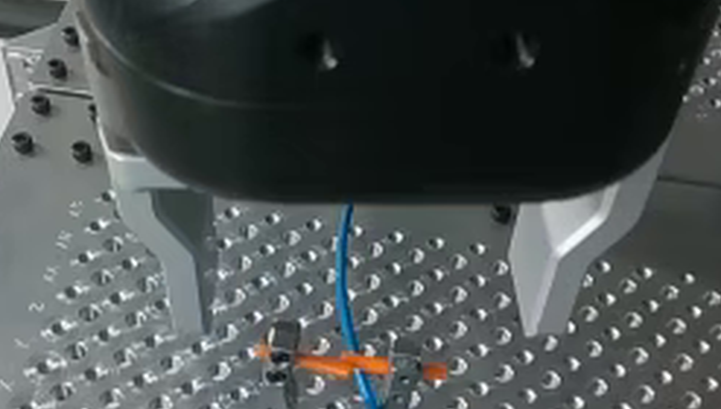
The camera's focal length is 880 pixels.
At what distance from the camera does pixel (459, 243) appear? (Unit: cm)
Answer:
43.1 cm
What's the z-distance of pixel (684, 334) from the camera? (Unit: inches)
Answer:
16.1 in
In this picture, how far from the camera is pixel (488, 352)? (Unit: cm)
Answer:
38.8 cm
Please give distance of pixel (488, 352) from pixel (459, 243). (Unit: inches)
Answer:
2.5 in
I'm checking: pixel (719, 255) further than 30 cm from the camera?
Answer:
yes
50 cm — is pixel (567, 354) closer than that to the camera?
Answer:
yes
